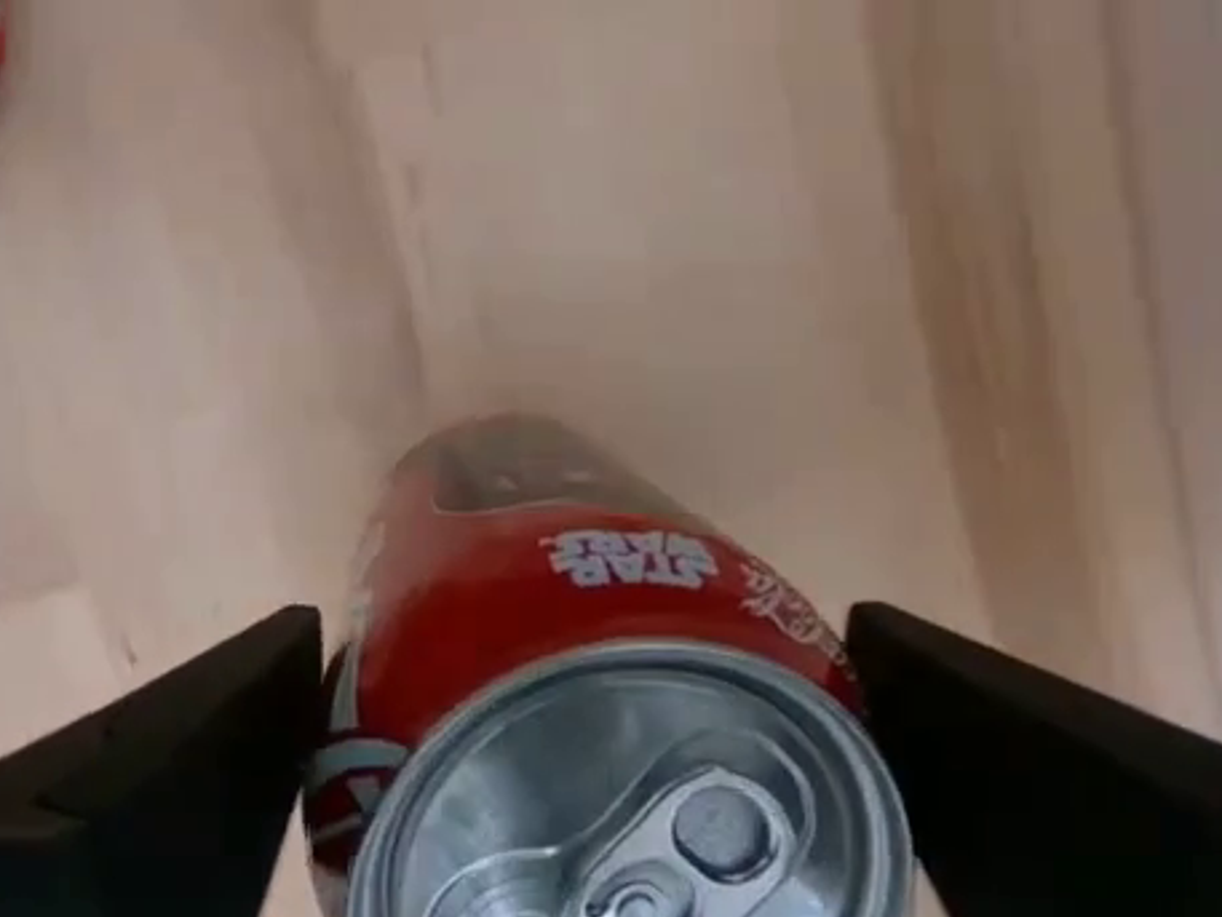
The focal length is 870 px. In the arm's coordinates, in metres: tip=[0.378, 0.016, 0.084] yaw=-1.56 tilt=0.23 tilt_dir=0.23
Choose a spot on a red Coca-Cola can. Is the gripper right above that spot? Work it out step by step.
Red Coca-Cola can: pixel (597, 776)
Spot straight below the gripper: (599, 633)
Offset right in the picture ≈ -0.001 m
Offset up in the picture ≈ -0.003 m
Picture right, in the arm's axes = (cos(yaw), sin(yaw)) = (cos(-1.56), sin(-1.56)) = (0.011, -1.000)
Picture up, in the arm's axes = (-sin(yaw), cos(yaw)) = (1.000, 0.011)
Move = offset right × picture right + offset up × picture up = -0.001 × (0.011, -1.000) + (-0.003) × (1.000, 0.011) = (-0.003, 0.001) m
Goal = tip + move = (0.378, 0.016) + (-0.003, 0.001) = (0.375, 0.017) m
Distance to move = √((-0.003)² + 0.001²) = 0.003 m
Lined up (within 0.02 m)? 0.003 < 0.02, so yes
